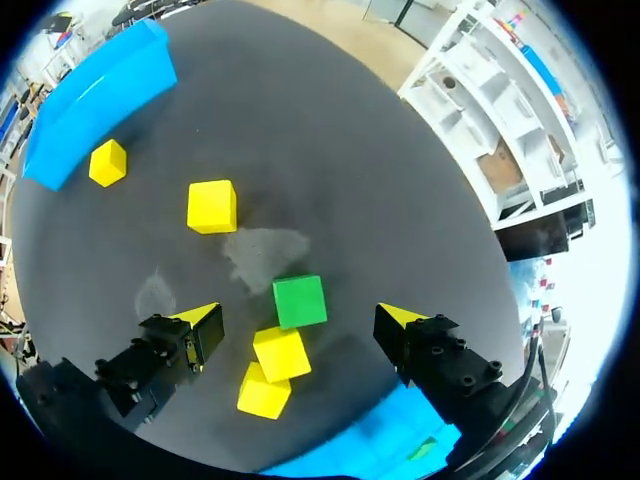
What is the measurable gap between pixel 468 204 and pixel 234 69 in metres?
0.31

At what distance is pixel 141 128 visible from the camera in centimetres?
15.0

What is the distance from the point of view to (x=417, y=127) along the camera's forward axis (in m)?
0.20

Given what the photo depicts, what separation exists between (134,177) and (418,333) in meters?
0.23

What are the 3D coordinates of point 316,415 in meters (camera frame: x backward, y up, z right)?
(-0.129, -0.154, 0.008)

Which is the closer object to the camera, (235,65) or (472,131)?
(235,65)

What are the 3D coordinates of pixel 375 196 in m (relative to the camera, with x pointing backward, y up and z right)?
(-0.170, 0.031, 0.057)

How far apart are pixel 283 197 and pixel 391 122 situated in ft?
0.47

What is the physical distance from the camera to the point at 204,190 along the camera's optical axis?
0.12 m

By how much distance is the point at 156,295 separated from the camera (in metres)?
0.13

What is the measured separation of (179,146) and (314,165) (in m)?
0.12

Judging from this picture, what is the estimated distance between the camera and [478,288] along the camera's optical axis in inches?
6.79

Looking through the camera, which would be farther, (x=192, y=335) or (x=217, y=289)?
(x=217, y=289)

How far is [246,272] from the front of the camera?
0.475 feet

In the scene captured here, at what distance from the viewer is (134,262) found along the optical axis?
0.429 feet

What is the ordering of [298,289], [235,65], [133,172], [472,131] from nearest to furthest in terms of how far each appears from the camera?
[298,289]
[133,172]
[235,65]
[472,131]

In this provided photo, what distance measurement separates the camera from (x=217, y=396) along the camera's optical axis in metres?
0.12

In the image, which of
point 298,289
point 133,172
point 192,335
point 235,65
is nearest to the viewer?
point 192,335

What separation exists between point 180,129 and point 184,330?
0.588ft

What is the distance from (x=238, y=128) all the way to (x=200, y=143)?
0.04 meters

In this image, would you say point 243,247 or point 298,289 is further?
point 243,247

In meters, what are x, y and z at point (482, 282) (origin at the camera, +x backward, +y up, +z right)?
(-0.175, -0.056, 0.199)

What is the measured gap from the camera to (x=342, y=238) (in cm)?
15.9
